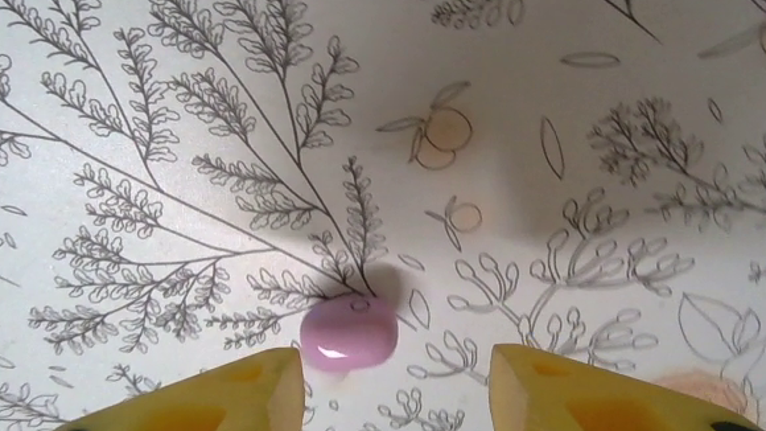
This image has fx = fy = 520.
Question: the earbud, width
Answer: 2.2 cm

